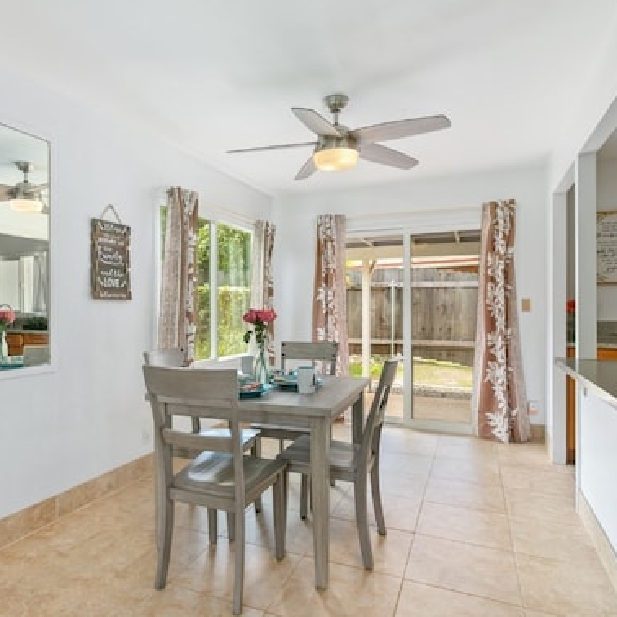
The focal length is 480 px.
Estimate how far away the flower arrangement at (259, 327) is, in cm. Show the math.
Opposite edges: (261, 308), (261, 346)
Real size ≈ 20.6 cm
Size in the image = 346 - 308 = 38 px
Distance = focal length * real size / size in the image = 480 * 20.6 / 38 = 260.2 cm
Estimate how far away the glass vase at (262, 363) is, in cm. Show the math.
Opposite edges: (259, 342), (262, 384)
Real size ≈ 22.7 cm
Size in the image = sqrt((262 - 259)^2 + (384 - 342)^2) = 42 px
Distance = focal length * real size / size in the image = 480 * 22.7 / 42 = 259.4 cm
